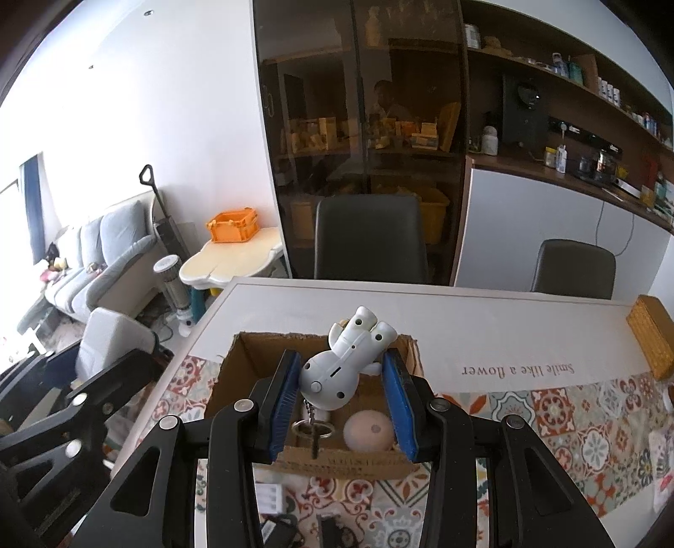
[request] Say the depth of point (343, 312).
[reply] 57.5 cm
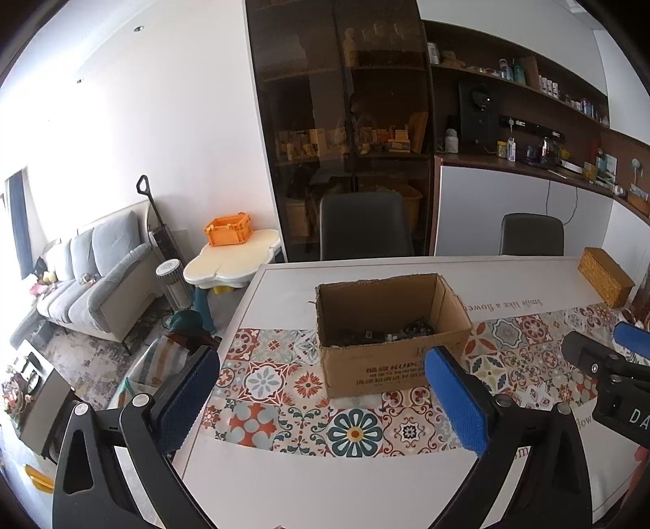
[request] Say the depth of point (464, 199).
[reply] 103.7 cm
